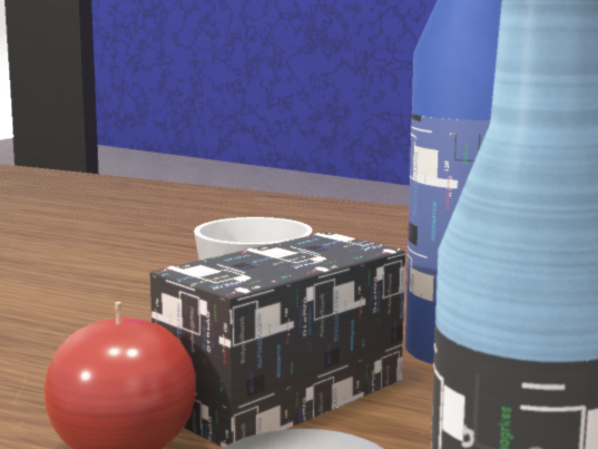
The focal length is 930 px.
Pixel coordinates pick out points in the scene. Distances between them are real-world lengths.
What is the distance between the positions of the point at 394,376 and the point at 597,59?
0.310 meters

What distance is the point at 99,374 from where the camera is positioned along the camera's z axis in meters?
0.417

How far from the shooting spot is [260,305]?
17.74 inches

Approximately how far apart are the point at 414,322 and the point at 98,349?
0.721ft

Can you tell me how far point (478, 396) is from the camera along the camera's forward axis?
266 mm

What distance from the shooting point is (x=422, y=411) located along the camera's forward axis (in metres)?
0.499

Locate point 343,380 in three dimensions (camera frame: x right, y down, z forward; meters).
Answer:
(0.024, 0.084, 0.504)

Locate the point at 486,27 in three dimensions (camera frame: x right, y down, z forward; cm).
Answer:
(10.5, -11.1, 51.9)

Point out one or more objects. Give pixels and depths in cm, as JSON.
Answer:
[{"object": "box", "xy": [284, 330], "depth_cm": 46.5}]

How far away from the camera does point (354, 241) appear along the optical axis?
0.543 m

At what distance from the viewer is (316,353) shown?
485 millimetres

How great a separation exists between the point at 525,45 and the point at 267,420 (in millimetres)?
270

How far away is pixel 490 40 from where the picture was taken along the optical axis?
517 mm

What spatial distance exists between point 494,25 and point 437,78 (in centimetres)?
4.4

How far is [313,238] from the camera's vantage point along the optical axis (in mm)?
548
